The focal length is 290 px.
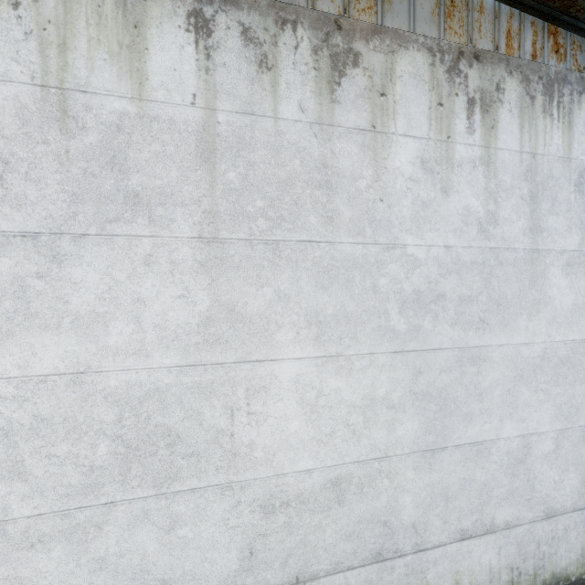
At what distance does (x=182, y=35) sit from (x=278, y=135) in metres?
1.37

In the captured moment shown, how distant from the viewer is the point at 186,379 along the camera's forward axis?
3.12 meters

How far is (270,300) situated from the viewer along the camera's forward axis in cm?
333

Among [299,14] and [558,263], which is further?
[558,263]

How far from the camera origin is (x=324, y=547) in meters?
3.54

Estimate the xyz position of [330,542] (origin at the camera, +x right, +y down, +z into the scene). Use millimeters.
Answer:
(461, 3038, 3555)

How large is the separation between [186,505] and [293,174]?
12.6ft

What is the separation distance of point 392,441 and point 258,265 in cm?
281

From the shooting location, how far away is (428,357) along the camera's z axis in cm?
385

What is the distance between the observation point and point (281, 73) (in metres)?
3.32

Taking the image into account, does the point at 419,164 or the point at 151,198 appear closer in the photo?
the point at 151,198

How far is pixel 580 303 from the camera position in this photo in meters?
4.50

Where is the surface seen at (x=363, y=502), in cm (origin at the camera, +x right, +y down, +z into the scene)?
(88, 262, 365)

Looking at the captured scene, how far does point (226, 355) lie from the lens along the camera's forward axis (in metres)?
3.22

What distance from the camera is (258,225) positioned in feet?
10.8

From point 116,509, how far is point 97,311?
2031mm

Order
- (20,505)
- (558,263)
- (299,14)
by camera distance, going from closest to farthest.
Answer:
(20,505) < (299,14) < (558,263)

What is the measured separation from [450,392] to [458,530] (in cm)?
192

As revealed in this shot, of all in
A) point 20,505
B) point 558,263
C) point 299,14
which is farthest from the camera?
point 558,263

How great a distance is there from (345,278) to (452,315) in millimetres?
1628

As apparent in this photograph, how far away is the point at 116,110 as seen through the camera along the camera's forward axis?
292 cm

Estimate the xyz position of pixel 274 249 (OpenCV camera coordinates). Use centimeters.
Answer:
(-20, -49, 333)

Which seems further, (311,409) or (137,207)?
(311,409)
